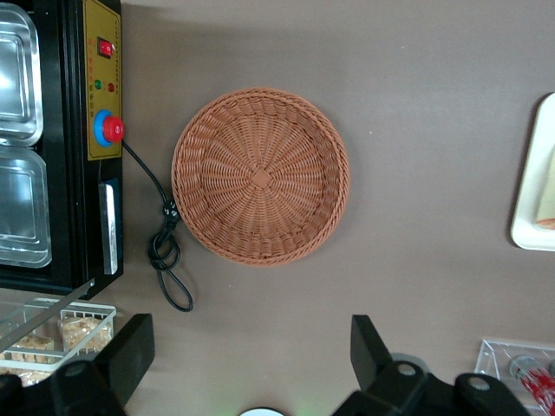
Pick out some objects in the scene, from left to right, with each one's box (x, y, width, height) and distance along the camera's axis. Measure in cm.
- black toaster oven: [0, 0, 124, 298]; 46.8 cm
- white plastic basket: [0, 298, 116, 75]; 62.7 cm
- packaged bread: [0, 334, 55, 29]; 65.0 cm
- packaged bread: [59, 317, 54, 35]; 65.8 cm
- round wicker basket: [172, 88, 177, 178]; 58.7 cm
- clear plastic container: [474, 340, 81, 76]; 64.7 cm
- white rectangular plate: [511, 94, 44, 156]; 58.6 cm

